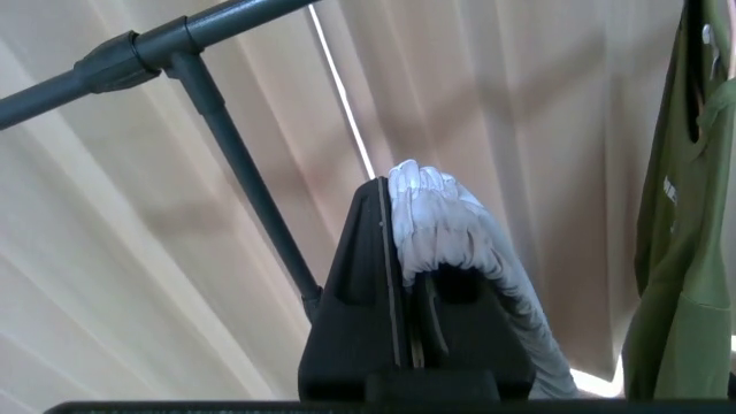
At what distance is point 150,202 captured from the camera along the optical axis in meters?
0.611

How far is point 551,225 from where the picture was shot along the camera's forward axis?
733 mm

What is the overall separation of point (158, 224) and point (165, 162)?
4.58 inches

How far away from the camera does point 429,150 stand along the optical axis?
0.638 metres

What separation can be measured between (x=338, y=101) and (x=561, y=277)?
610 millimetres

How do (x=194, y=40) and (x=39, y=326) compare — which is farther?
(x=39, y=326)

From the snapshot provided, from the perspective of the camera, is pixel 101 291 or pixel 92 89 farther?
pixel 101 291

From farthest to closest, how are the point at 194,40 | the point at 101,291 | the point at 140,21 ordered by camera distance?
the point at 101,291 → the point at 140,21 → the point at 194,40

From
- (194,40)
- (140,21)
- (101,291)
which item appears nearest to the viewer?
(194,40)

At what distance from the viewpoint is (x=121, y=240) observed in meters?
0.659

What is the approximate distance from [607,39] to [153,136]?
694mm

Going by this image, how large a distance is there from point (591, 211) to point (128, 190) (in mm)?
813

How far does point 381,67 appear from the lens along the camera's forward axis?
0.557 metres

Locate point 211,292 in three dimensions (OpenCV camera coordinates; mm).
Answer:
(-301, 169, 732)

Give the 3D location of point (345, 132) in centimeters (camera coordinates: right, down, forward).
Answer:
(-3.1, -11.7, 59.5)

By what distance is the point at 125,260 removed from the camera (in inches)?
26.86

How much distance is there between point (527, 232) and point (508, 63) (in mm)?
335

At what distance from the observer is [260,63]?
541 mm

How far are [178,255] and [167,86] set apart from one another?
11.86 inches

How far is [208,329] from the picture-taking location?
2.579 feet

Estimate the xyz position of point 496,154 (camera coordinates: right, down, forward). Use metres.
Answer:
(0.225, -0.089, 0.645)

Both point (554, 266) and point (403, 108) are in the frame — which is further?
point (554, 266)

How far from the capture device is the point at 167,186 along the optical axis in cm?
60.7
